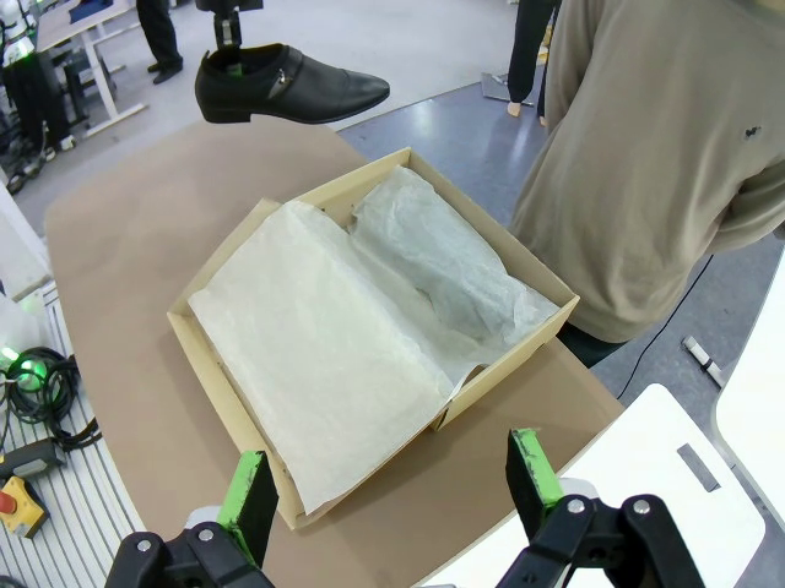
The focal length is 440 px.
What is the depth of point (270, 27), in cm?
305.3
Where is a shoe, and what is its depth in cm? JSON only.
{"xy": [271, 80], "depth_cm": 50.5}
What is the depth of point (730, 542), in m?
0.35
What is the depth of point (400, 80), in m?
2.62
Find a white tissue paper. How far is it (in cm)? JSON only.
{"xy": [339, 352], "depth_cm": 47.5}
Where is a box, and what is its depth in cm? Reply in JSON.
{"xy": [339, 195], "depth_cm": 60.0}
